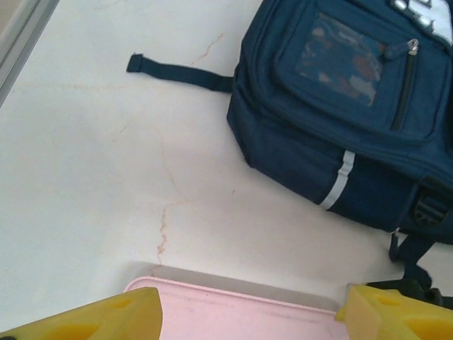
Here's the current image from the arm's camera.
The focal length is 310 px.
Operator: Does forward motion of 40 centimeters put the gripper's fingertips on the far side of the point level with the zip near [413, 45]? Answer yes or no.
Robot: Yes
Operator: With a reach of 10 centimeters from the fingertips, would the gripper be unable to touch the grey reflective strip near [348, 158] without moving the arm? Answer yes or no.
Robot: Yes
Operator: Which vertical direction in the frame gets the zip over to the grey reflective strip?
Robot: down
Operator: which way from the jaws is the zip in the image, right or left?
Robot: right
